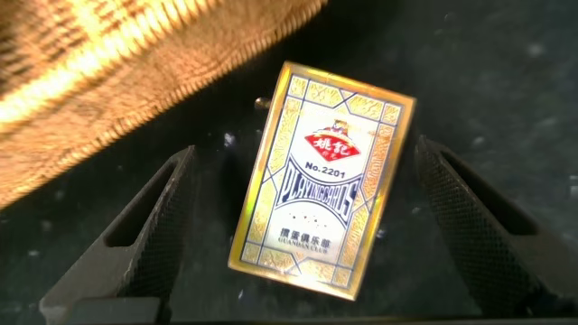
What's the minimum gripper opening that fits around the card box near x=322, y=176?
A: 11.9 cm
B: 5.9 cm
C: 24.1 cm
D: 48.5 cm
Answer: B
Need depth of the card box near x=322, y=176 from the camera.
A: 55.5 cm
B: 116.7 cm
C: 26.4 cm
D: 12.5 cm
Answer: D
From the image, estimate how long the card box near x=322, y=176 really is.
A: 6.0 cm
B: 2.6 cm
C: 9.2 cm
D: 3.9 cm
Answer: C
